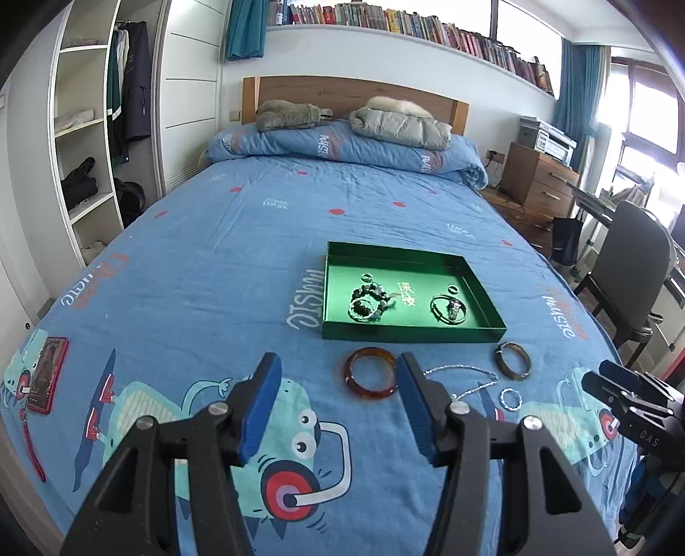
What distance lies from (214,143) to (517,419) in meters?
1.592

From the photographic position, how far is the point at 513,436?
6.2 centimetres

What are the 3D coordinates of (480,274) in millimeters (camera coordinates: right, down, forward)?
(328, -31, 549)

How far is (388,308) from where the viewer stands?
42.1cm

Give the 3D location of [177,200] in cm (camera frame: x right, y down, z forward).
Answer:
(-55.7, -30.1, 74.5)

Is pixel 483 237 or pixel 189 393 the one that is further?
pixel 483 237

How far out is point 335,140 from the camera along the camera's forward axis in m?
1.187

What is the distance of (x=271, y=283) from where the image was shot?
444 millimetres

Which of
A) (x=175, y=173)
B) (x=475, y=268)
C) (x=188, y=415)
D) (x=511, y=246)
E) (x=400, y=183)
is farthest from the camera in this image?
(x=175, y=173)

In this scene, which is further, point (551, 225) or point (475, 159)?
point (551, 225)

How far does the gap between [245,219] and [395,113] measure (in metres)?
1.090

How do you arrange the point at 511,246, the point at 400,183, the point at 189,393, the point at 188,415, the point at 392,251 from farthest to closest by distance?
the point at 400,183
the point at 511,246
the point at 392,251
the point at 189,393
the point at 188,415

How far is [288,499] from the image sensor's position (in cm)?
20.0

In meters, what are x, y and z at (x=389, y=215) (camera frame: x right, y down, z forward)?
(0.148, -0.211, 0.736)

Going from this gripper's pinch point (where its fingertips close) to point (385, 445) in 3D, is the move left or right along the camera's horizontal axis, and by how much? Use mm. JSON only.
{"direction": "right", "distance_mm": 52}

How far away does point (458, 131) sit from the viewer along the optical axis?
4.788ft

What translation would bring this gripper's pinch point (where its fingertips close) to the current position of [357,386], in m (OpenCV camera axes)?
(0.023, 0.085, 0.172)

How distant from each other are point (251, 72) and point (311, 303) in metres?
1.867

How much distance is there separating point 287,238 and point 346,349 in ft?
1.038

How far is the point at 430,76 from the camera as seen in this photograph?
1.283m

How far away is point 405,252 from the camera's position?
1.718ft

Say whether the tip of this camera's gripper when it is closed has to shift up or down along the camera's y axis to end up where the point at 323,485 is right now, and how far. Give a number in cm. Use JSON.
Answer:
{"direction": "down", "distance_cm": 17.0}

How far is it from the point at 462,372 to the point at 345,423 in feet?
0.595

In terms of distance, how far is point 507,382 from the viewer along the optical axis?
0.320 metres

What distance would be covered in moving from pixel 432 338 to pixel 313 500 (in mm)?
270

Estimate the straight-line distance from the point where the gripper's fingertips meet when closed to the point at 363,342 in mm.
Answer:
240
